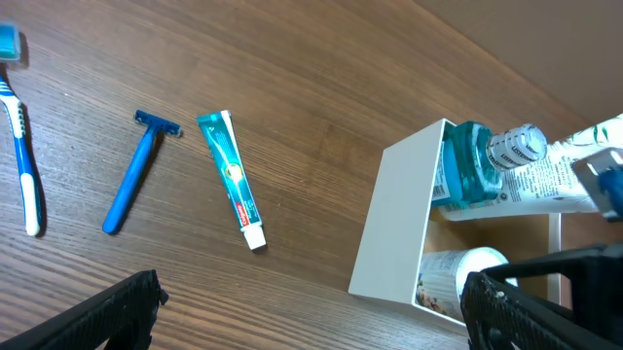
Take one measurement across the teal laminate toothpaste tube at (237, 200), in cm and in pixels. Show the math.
Physical size: about 14.3 cm
Edges: (212, 113), (252, 250)
Size in the image = sqrt((252 - 212)^2 + (250 - 113)^2) = 143 px
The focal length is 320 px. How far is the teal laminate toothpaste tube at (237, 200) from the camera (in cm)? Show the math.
Distance = focal length * physical size / size in the image = 320 * 14.3 / 143 = 32.0 cm
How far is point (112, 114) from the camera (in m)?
0.291
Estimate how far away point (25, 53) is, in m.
0.276
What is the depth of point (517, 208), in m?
0.314
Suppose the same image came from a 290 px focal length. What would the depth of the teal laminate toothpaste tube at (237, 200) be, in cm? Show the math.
Distance = focal length * physical size / size in the image = 290 * 14.3 / 143 = 29.0 cm
